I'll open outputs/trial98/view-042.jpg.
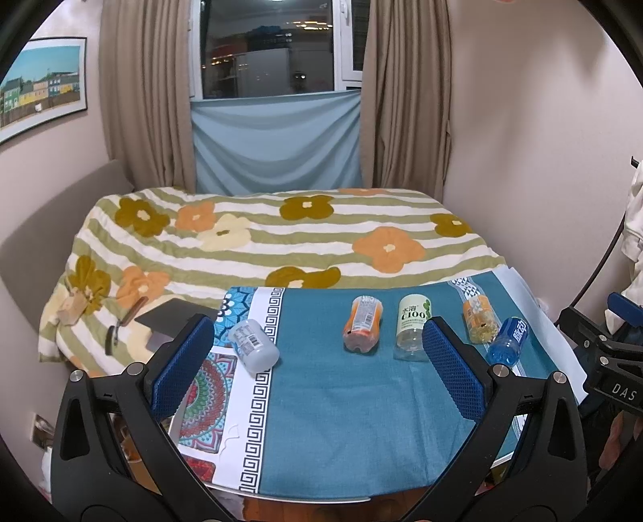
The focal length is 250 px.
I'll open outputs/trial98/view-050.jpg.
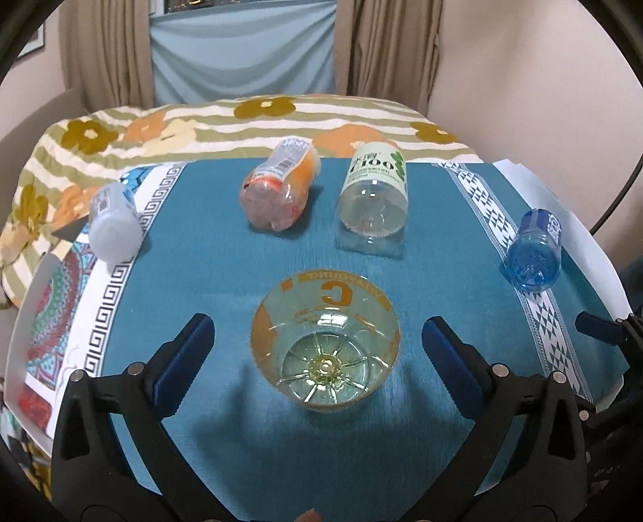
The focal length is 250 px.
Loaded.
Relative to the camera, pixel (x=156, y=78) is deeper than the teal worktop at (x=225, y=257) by 77.1 cm.
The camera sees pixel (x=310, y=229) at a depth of 23.5 cm.
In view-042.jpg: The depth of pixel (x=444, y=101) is 117.6 cm.
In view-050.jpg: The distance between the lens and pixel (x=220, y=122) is 80.5 cm.
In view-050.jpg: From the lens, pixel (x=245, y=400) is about 13.3 cm away.
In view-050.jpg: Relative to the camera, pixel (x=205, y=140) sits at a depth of 72.4 cm.
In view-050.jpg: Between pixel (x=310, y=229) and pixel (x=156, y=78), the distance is 156.7 cm.
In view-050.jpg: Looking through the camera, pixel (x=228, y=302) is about 18.1 cm away.
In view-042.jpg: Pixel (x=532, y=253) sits 75.3 cm from the camera.
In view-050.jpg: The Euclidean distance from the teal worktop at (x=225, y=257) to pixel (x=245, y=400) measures 12.2 cm.
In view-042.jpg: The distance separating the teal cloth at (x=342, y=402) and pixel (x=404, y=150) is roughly 147.0 cm.
